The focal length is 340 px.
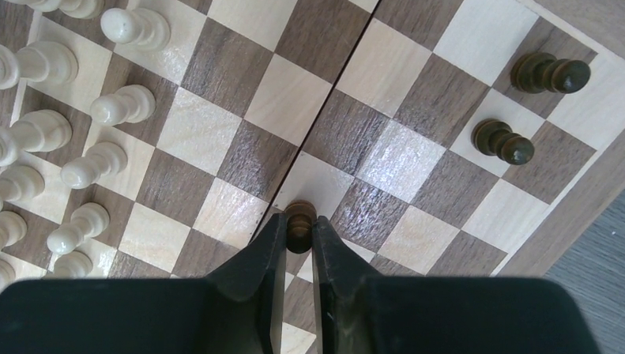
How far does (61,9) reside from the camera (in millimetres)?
123

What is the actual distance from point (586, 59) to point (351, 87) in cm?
9.6

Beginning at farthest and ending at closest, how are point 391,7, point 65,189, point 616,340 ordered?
point 616,340, point 65,189, point 391,7

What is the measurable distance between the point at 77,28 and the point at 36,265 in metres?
0.12

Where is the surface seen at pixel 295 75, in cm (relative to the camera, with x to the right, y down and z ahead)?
(-0.7, -4.2, 14.2)

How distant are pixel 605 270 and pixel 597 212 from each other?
0.07 metres

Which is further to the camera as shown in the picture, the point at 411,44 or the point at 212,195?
the point at 212,195

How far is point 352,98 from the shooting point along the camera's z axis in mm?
146

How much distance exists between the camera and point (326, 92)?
14.5cm

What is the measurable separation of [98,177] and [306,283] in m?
0.11

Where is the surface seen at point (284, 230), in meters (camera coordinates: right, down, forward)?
(-0.010, 0.019, 0.123)

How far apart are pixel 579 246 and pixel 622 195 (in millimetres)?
36

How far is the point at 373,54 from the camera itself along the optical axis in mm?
140

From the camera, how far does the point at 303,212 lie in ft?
0.50

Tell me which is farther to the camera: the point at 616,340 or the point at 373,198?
the point at 616,340

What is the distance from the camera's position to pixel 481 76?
14.3 centimetres

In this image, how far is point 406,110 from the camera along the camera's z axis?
0.15m

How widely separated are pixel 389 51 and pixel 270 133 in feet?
0.20

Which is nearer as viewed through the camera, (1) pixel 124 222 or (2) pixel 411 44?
(2) pixel 411 44

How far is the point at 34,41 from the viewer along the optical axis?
13.7 centimetres

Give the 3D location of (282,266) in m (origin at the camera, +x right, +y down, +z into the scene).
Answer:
(-0.010, 0.029, 0.108)

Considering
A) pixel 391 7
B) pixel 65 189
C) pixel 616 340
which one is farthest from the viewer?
pixel 616 340

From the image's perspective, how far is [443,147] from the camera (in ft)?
0.50
